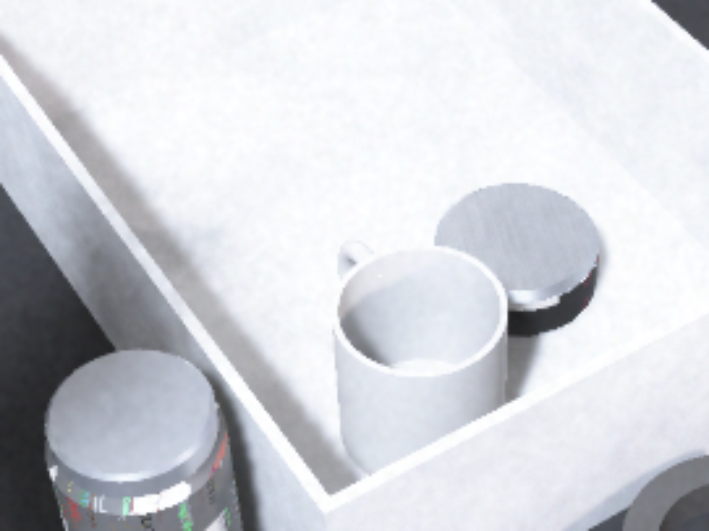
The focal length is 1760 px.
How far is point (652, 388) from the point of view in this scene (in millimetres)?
766

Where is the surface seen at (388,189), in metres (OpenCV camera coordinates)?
(0.019, -0.042, 0.975)

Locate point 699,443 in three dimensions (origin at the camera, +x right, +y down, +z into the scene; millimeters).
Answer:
(164, 84, 825)

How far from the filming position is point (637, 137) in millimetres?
952

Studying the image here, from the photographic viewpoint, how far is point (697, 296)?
912 mm

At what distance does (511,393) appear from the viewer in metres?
0.873

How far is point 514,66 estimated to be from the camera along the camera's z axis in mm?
1041

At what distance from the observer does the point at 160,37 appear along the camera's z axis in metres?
1.028

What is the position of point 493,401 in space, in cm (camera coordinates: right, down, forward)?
(6.4, 6.3, 81.4)

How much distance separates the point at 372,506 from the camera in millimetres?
703

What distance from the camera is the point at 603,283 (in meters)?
0.921

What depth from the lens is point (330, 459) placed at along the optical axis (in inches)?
33.49
